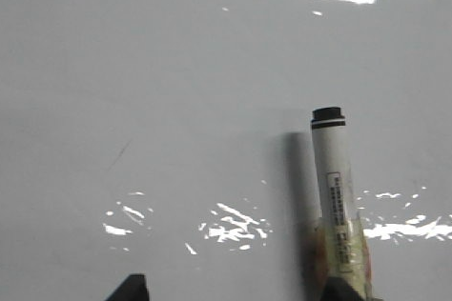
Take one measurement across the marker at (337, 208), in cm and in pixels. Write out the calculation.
True span ≈ 1.5 cm
Edges: (320, 211), (354, 206)
Span in the image = √((354 − 320)² + (211 − 206)²) = 34 px
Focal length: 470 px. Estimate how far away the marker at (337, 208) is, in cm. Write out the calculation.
Depth = focal length × true span / span in the image = 470 × 1.5 / 34 = 20.7 cm
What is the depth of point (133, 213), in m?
0.210
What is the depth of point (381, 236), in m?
0.252
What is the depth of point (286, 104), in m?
0.237
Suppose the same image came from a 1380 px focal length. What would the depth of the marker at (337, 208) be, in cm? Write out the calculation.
Depth = focal length × true span / span in the image = 1380 × 1.5 / 34 = 60.9 cm
